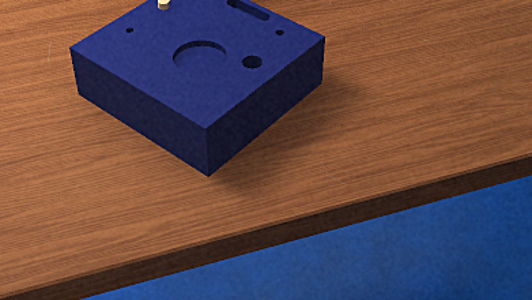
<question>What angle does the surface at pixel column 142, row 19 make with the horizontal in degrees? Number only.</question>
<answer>0</answer>
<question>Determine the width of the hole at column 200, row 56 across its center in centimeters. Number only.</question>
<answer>4.7</answer>
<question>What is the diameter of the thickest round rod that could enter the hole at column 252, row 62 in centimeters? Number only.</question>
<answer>1.8</answer>
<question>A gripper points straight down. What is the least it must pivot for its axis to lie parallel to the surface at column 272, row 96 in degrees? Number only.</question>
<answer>0</answer>
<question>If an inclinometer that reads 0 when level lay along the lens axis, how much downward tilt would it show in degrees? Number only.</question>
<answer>45</answer>
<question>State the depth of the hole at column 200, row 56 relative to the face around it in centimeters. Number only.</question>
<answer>0.6</answer>
